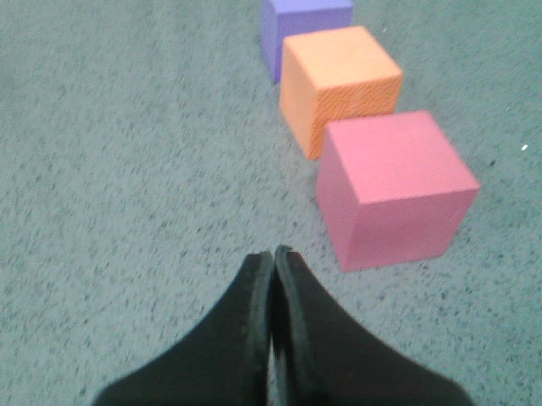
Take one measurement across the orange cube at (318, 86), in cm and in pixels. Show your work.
Actual size: about 8.6 cm
Edges: (281, 110), (382, 48)
Size in the image = sqrt((382 - 281)^2 + (110 - 48)^2) = 119 px
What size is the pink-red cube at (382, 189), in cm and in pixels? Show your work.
Actual size: about 9.1 cm
Edges: (317, 200), (472, 175)
Size in the image = sqrt((472 - 317)^2 + (200 - 175)^2) = 157 px
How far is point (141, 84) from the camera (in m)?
0.353
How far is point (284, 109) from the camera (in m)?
0.321
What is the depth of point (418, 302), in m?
0.224
